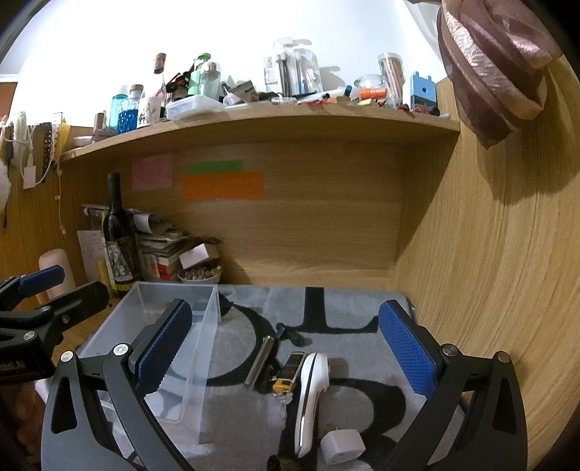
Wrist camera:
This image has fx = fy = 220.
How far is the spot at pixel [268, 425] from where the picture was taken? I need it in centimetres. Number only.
19.1
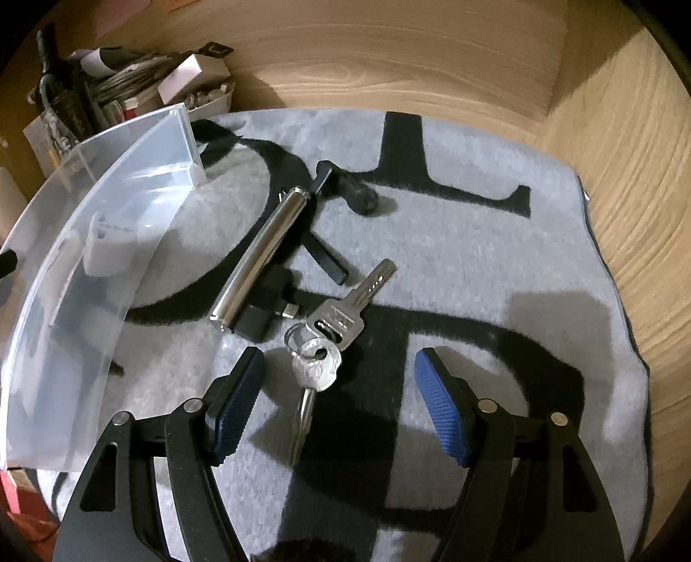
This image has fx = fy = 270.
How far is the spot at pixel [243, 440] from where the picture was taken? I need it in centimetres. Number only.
9.9
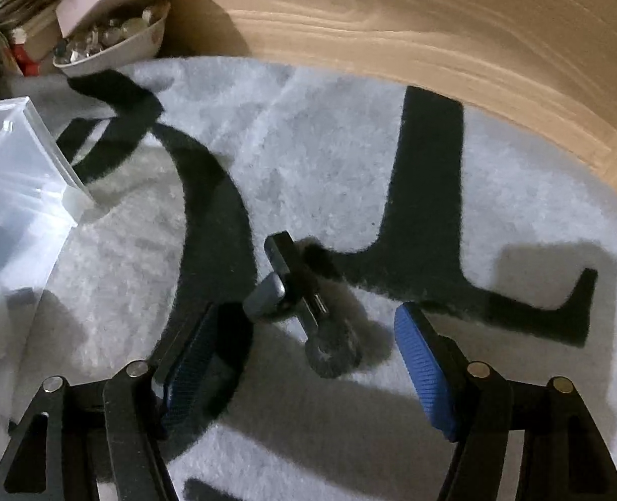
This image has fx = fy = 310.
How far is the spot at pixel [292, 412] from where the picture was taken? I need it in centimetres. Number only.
10.6
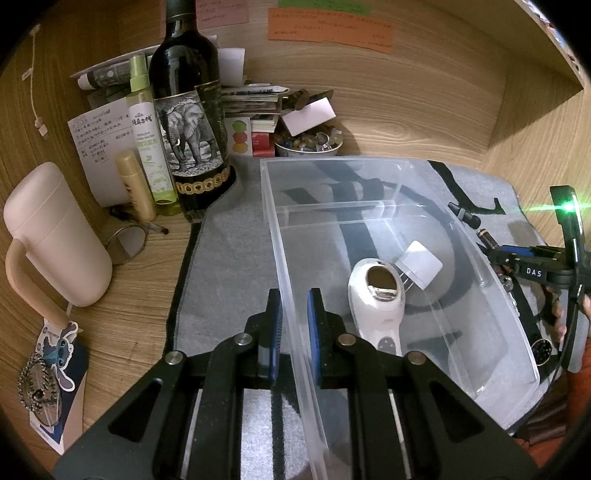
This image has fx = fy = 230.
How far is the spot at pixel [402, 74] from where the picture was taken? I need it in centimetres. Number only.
29.2
